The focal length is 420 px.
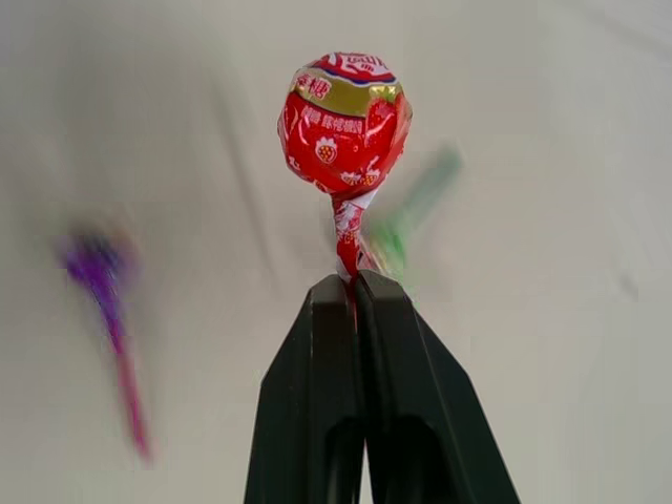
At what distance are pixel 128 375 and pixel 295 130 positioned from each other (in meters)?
0.121

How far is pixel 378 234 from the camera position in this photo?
189 millimetres

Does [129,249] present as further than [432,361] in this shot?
Yes

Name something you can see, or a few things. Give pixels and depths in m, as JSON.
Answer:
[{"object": "red-wrapped lollipop", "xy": [343, 122], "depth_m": 0.083}]

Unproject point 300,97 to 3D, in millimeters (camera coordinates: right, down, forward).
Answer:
(-6, -32, 86)

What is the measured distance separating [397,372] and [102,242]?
0.472ft

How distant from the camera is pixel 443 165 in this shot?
0.208 meters

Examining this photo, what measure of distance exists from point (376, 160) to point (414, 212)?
0.115 m

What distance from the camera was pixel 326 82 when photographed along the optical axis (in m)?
0.085

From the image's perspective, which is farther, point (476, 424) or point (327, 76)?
point (327, 76)

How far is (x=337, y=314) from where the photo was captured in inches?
3.01

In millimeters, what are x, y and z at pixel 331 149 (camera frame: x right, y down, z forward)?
(0, -21, 85)

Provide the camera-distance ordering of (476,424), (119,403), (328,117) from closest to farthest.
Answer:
(476,424)
(328,117)
(119,403)

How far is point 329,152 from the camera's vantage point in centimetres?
8.5

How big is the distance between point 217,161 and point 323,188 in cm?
10.6

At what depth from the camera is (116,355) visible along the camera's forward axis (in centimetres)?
15.6

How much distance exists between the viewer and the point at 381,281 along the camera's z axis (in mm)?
90

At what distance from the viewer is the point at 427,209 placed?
200mm
